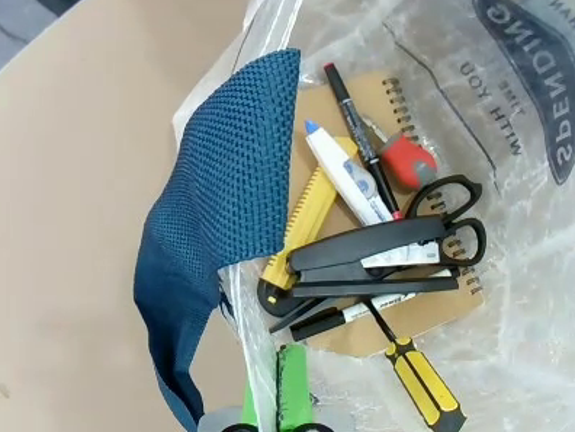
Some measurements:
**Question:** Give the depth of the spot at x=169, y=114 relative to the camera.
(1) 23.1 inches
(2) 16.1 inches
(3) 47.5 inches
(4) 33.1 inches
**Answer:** (2) 16.1 inches

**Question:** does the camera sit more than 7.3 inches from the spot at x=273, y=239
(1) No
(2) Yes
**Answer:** (1) No

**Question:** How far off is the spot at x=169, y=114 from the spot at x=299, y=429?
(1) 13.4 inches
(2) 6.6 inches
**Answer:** (1) 13.4 inches

